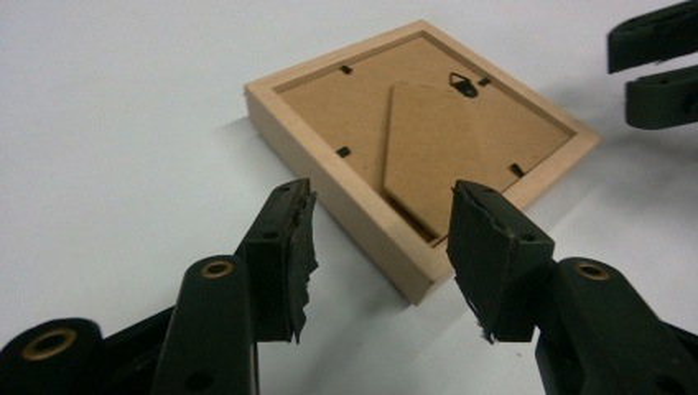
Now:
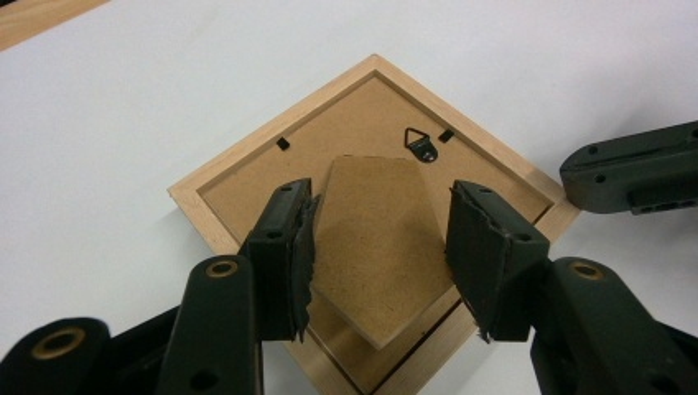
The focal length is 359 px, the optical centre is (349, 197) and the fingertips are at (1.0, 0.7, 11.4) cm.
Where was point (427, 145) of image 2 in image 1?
[468, 85]
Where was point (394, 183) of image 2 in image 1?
[444, 113]
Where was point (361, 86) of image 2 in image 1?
[410, 41]
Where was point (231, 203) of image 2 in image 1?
[301, 103]
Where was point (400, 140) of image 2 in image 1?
[446, 80]
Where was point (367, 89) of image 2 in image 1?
[416, 44]
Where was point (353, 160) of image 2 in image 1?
[409, 88]
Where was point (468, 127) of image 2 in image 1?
[503, 76]
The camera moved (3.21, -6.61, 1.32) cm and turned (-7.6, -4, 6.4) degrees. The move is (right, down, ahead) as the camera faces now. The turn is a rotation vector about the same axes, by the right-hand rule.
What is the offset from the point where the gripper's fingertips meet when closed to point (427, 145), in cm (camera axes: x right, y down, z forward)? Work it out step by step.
Same point in image 1: (468, 85)
Lens distortion: small
Corrected for the turn = (468, 85) rotated by (7.6, 4, -6.4) degrees = (487, 11)
Parallax in y = 11 − 145 = -134 px
Pixels from centre = 11 − 197 = -186 px
Depth = (focal length × move down − pixels from centre × move ahead) ÷ parallax = (359 × (-6.61) − (-186) × 1.32) ÷ (-134) = (-2372.99 − (-245.52)) ÷ (-134) = -2127.47 ÷ (-134) = 15.9 cm
Right of the camera = (x − centre x) × depth ÷ focal length = (427 − 349) × 15.9 ÷ 359 = 3.5 cm
Down from the camera = (y − centre y) × depth ÷ focal length = (145 − 197) × 15.9 ÷ 359 = -2.3 cm
From the fingertips = (right, down, depth) − fingertips = (3.5, -2.3, 15.9) − (1.0, 0.7, 11.4) = (2.5, -3.0, 4.5) cm
Would closing now pinch that exact spot? no
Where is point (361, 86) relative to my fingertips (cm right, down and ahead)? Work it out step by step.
Same point in image 1: (410, 41)
Lens distortion: small
Corrected for the turn = (410, 41) rotated by (7.6, 4, -6.4) degrees = (419, -30)
Parallax in y = -30 − 86 = -116 px
Pixels from centre = -30 − 197 = -227 px
Depth = (focal length × move down − pixels from centre × move ahead) ÷ parallax = (359 × (-6.61) − (-227) × 1.32) ÷ (-116) = (-2372.99 − (-299.64)) ÷ (-116) = -2073.35 ÷ (-116) = 17.9 cm
Right of the camera = (x − centre x) × depth ÷ focal length = (361 − 349) × 17.9 ÷ 359 = 0.6 cm
Down from the camera = (y − centre y) × depth ÷ focal length = (86 − 197) × 17.9 ÷ 359 = -5.5 cm
From the fingertips = (right, down, depth) − fingertips = (0.6, -5.5, 17.9) − (1.0, 0.7, 11.4) = (-0.4, -6.2, 6.5) cm
Would closing now pinch that exact spot? no
